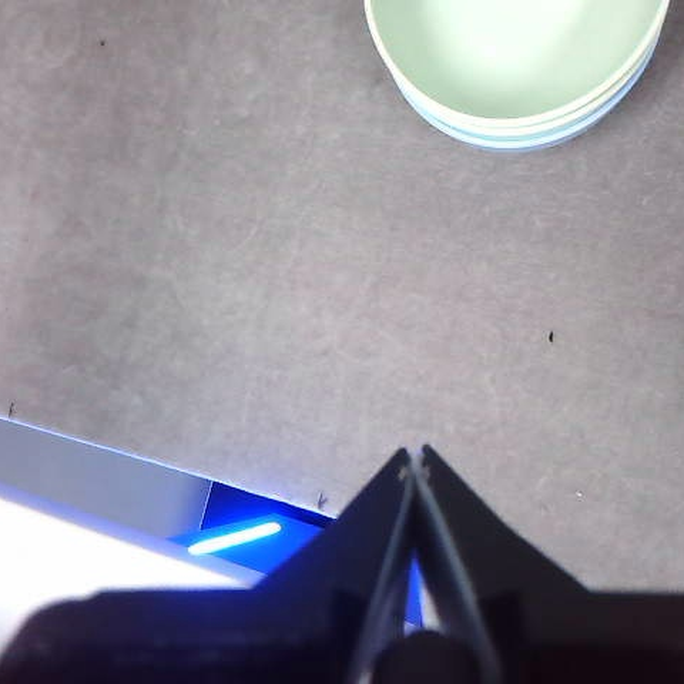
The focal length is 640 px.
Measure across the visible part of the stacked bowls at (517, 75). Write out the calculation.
Actual size ≈ 11.7 cm
Edges: (391, 75), (641, 75)
Apparent size = 641 - 391 = 250 px
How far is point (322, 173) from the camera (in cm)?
38.6
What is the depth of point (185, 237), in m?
0.403
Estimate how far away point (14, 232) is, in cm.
42.8
